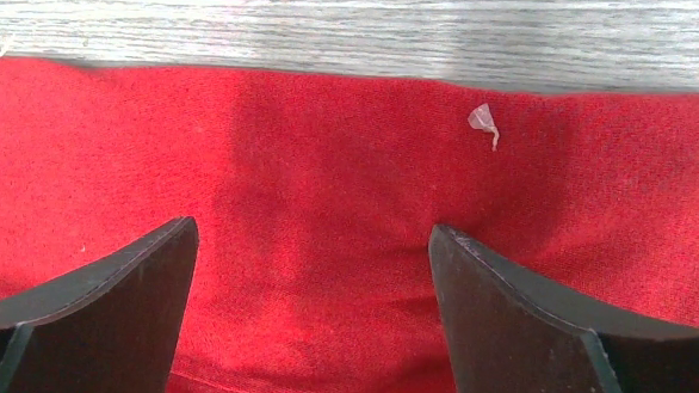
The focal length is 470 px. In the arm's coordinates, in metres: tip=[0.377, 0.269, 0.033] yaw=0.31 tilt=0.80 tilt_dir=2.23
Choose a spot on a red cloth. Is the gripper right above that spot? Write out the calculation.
Red cloth: at (315, 180)
Going straight down, the gripper lands at: (317, 231)
Offset right in the image ≈ -0.001 m
Offset up in the image ≈ 0.017 m
Image right, in the arm's axes = (cos(yaw), sin(yaw)) = (cos(0.31), sin(0.31)) = (0.952, 0.305)
Image up, in the arm's axes = (-sin(yaw), cos(yaw)) = (-0.305, 0.952)
Move = offset right × image right + offset up × image up = -0.001 × (0.952, 0.305) + 0.017 × (-0.305, 0.952) = (-0.006, 0.016) m
Goal = tip + move = (0.377, 0.269) + (-0.006, 0.016) = (0.371, 0.285) m
Distance to move = √((-0.006)² + 0.016²) = 0.017 m
Lined up (within 0.02 m)? 0.017 < 0.02, so yes
